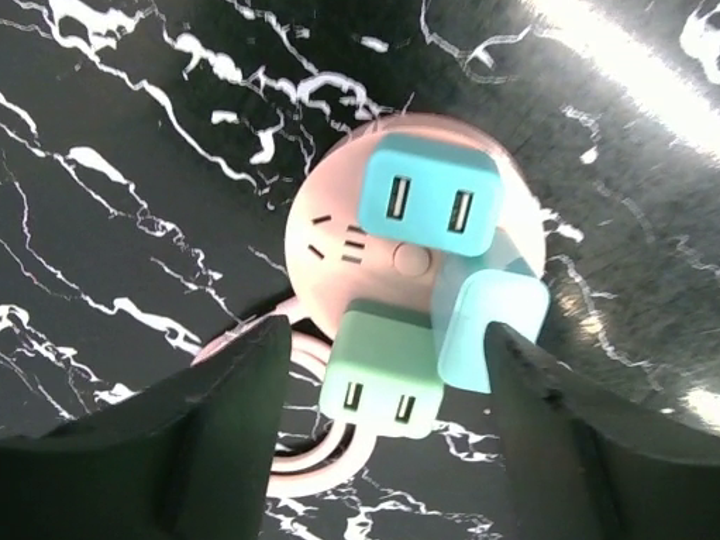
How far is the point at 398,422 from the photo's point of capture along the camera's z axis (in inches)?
7.34

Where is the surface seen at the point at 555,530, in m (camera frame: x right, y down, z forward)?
(0.031, 0.041, 0.085)

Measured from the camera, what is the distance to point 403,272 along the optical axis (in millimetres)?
213

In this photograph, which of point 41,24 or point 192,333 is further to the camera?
point 192,333

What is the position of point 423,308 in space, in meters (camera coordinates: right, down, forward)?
(0.025, 0.015, 0.218)

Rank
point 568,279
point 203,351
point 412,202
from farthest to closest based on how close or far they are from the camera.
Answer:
1. point 203,351
2. point 568,279
3. point 412,202

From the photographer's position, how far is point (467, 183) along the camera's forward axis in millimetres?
152

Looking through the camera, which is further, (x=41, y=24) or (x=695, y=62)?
(x=41, y=24)

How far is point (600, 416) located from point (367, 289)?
14.3 centimetres

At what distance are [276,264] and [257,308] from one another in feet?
0.085

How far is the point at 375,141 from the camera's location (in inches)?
7.68

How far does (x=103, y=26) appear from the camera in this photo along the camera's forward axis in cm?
22.3

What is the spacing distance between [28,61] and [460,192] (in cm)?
19.4

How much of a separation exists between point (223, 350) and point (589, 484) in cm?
7.5

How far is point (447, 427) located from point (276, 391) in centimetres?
16.8

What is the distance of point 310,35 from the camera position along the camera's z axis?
0.212 metres

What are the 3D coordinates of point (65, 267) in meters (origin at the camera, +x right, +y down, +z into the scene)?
(-0.141, -0.001, 0.272)

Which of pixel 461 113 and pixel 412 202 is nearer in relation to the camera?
pixel 412 202

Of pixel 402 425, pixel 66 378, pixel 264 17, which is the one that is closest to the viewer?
pixel 402 425

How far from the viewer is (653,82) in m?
0.199

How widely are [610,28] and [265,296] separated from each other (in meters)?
0.183

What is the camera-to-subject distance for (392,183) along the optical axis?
15.5 cm

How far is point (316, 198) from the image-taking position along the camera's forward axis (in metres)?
0.208
